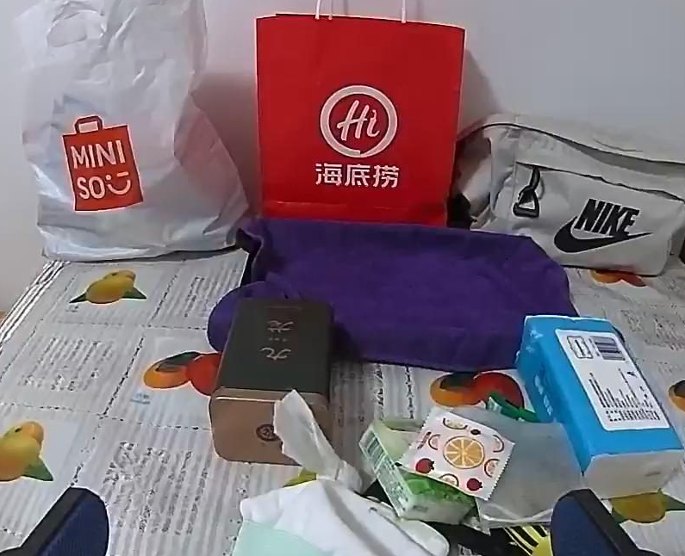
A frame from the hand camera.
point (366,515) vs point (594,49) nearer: Point (366,515).
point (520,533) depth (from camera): 276 mm.
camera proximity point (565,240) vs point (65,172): Point (65,172).
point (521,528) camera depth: 276 mm.
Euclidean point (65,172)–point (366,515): 474 mm.
